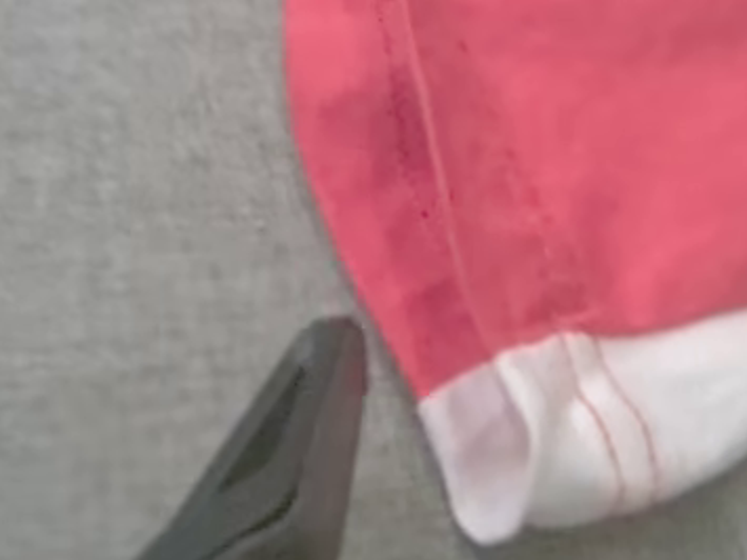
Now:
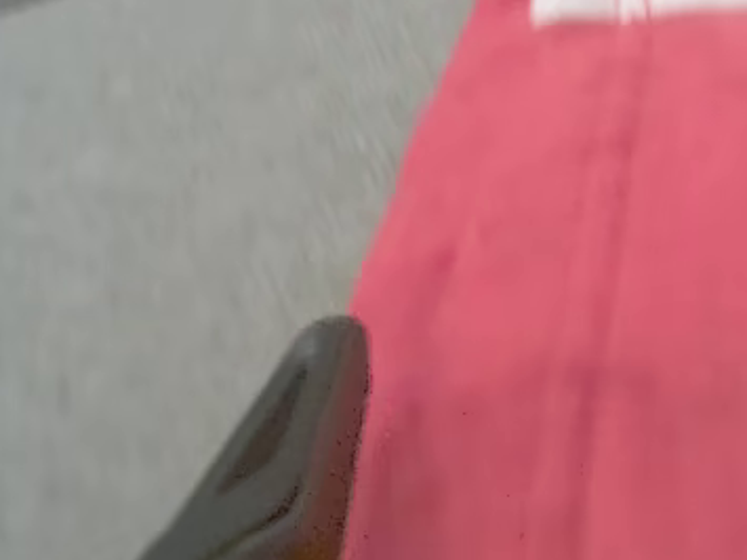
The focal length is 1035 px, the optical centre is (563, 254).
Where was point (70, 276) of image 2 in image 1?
out of view
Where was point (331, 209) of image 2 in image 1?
out of view
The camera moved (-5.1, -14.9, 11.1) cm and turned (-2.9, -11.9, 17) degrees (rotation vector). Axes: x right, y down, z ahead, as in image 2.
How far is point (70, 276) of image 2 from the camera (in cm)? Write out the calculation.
Match in image 1: out of view, so can't triangulate
Estimated depth ≈ 13.6 cm
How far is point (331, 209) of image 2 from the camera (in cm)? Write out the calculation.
Match in image 1: out of view, so can't triangulate
Estimated depth ≈ 13.7 cm
